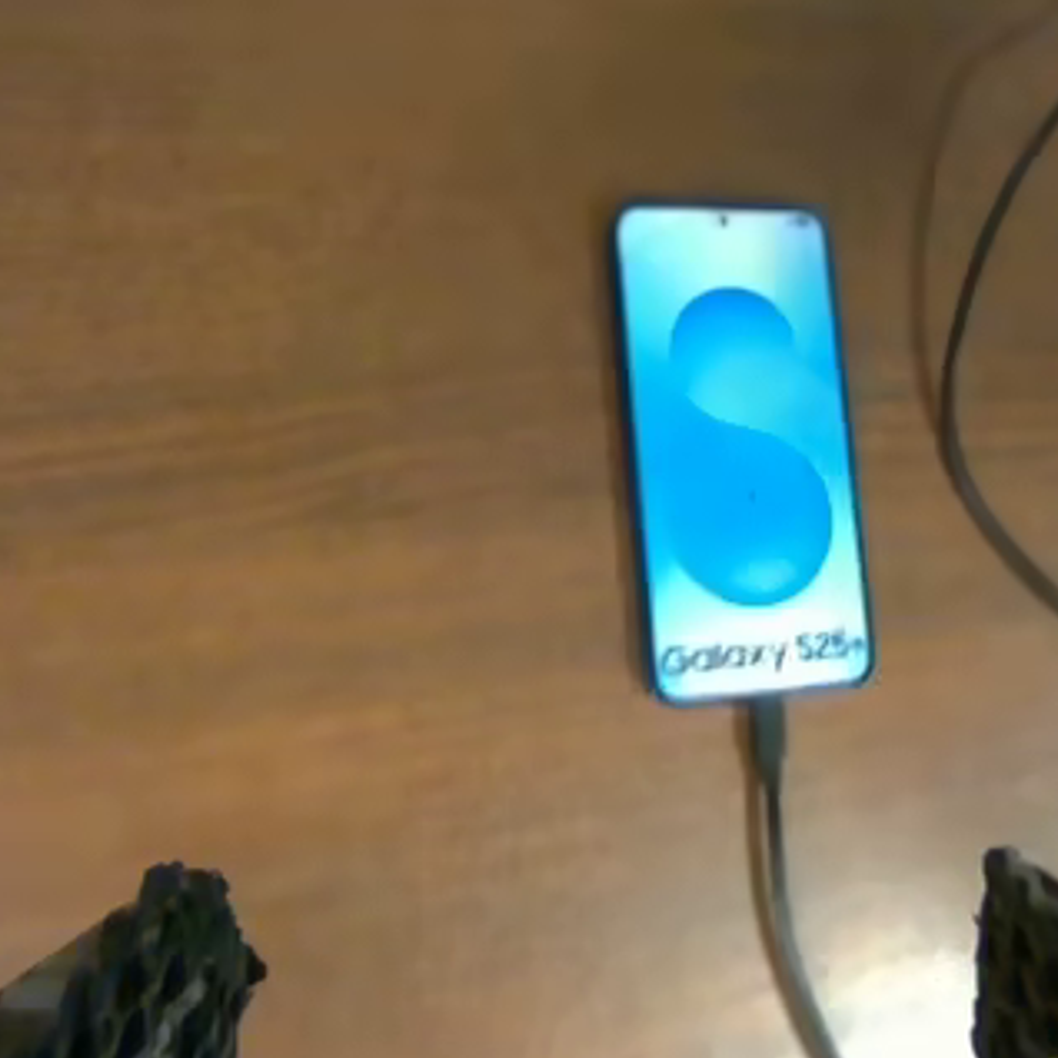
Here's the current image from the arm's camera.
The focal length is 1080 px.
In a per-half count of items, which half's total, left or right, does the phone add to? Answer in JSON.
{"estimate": "right"}

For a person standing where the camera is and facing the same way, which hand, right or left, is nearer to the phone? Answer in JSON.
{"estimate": "right"}

